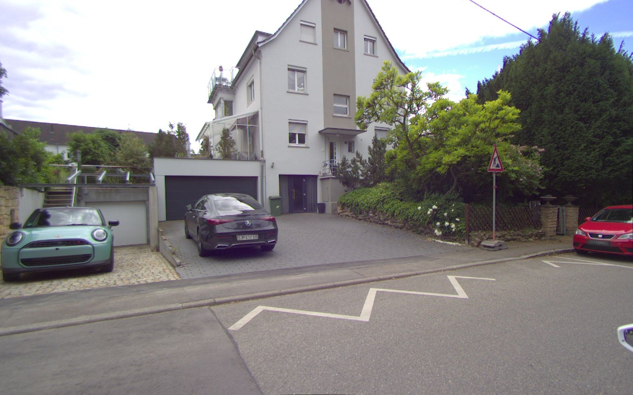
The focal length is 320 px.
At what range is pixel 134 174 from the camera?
16.6 m

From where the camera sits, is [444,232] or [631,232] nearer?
[631,232]

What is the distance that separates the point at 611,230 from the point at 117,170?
19.5m

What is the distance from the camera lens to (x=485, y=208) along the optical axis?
10.7 metres

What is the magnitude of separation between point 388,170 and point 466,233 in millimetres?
4505

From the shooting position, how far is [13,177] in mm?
9488

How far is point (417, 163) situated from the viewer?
1182 centimetres

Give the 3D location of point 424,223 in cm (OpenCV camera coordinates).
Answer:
(378, 84, 1166)

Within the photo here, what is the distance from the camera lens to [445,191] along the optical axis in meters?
11.4

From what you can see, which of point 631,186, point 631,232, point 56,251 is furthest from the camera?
point 631,186

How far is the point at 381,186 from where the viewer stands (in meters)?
14.4

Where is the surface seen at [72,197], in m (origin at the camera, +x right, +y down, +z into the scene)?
(-11.28, -0.13, 14.82)

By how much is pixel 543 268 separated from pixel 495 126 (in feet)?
17.1

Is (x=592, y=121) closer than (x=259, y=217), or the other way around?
(x=259, y=217)

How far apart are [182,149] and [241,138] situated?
20.1 ft

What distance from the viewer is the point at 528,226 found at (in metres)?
11.7

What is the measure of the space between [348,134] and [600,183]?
12175 millimetres

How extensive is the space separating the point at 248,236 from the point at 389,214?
750 cm

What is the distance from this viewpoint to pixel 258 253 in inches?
296

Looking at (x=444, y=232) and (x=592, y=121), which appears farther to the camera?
(x=592, y=121)

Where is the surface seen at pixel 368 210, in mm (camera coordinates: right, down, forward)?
(2238, 478, 14713)

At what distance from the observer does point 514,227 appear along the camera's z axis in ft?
37.0

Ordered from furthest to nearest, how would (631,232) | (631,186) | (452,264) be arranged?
1. (631,186)
2. (631,232)
3. (452,264)
